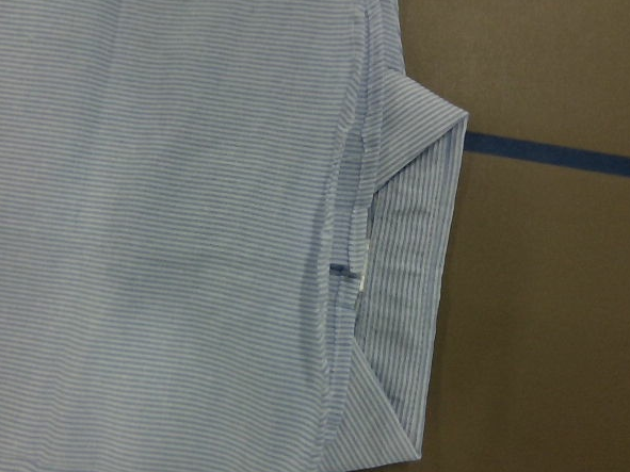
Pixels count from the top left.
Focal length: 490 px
Prompt: Work out how far the collar located at x=406, y=267 is from the camera's viewpoint. Roughly is fine. Tell me briefly.
Response: Depth: 23 cm.

Prompt: Estimate the camera's range to the point at x=555, y=286. Roughly is fine. Tell me briefly.
Response: 23 cm, roughly.

Prompt: What depth would a depth sensor at the camera report for the point at x=540, y=376? Roughly is fine. Tell me briefly.
Response: About 23 cm from the camera.

Prompt: What is the Euclidean distance between the collar located at x=406, y=267 and the point at x=555, y=286? Roughly is fine. Tell me briefly.
Response: ~7 cm

